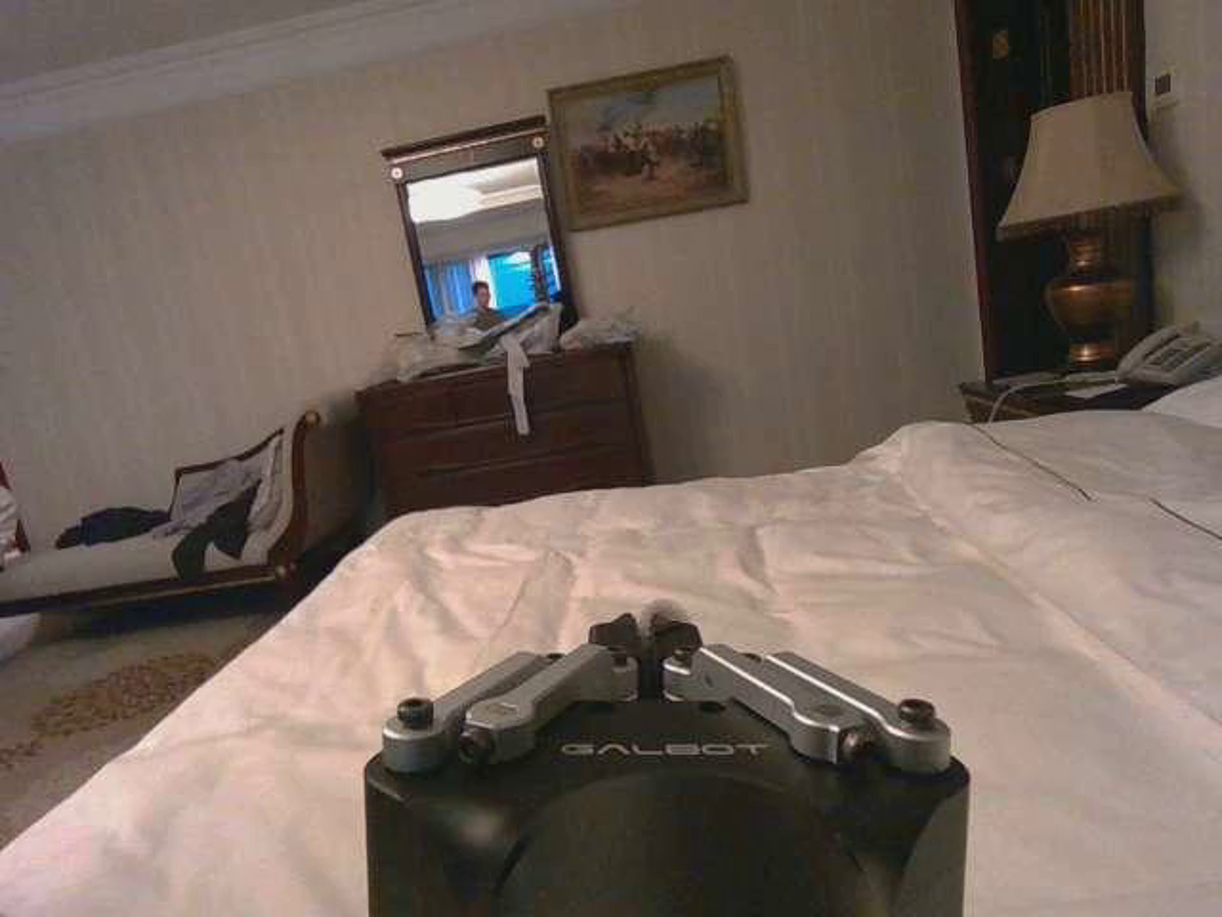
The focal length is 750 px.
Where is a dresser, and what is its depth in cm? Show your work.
Pixel: (501, 446)
Edge pixels: (367, 448), (640, 411)
Size in the image = √((640 − 367)² + (448 − 411)²) = 275 px
Real size ≈ 117.4 cm
Depth = focal length × real size / size in the image = 750 × 117.4 / 275 = 320.2 cm
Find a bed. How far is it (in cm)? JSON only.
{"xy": [764, 575], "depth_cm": 105.7}
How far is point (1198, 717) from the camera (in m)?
0.55
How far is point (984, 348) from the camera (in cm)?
338.0
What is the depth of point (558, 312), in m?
3.18
